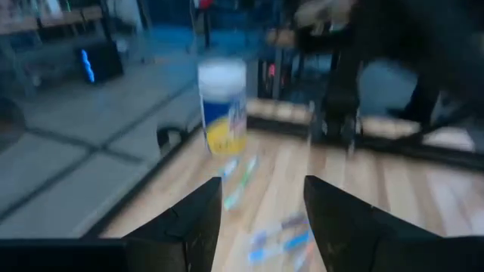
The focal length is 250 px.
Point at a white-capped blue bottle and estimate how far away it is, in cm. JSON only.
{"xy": [222, 72], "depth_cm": 52.0}
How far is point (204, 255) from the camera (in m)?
0.075
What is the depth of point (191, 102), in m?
2.844
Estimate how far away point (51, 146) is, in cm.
216.4
